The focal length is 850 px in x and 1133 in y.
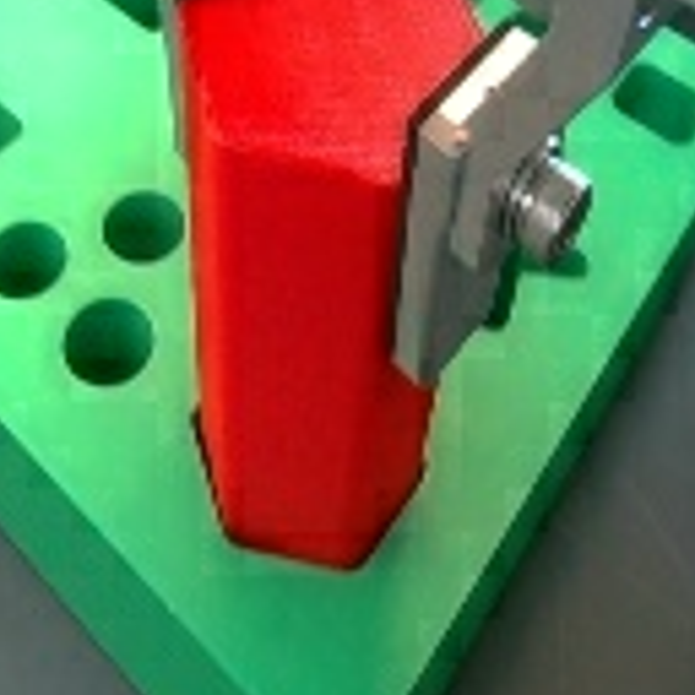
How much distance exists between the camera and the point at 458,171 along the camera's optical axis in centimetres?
11.3

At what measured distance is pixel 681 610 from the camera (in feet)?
0.813

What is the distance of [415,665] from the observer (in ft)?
0.564

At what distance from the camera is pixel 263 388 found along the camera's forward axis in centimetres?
14.6

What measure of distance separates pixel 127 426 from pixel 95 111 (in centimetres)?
9.2

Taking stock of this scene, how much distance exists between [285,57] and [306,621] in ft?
0.287

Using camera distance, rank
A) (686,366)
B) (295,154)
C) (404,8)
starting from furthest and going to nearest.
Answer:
(686,366) > (404,8) > (295,154)

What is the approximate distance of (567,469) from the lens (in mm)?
241

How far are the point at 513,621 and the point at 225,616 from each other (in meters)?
0.098

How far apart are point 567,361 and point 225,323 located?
105 millimetres

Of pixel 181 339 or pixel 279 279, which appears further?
pixel 181 339

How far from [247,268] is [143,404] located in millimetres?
74

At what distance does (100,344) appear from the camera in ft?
0.715

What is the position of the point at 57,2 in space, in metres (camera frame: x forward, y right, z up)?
(0.276, -0.096, 0.085)

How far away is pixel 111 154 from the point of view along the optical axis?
0.241 m

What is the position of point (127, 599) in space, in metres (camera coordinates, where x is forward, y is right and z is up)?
(0.179, -0.048, -0.041)

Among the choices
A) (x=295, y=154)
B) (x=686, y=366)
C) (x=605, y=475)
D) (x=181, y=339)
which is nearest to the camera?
(x=295, y=154)

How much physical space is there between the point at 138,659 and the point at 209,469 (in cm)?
4.3

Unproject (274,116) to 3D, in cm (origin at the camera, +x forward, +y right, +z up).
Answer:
(12.1, -1.1, 2.4)

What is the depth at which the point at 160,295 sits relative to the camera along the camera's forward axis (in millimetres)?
211

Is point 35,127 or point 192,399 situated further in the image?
point 35,127

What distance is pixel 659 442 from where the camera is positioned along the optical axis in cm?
27.9

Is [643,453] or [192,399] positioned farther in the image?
[643,453]
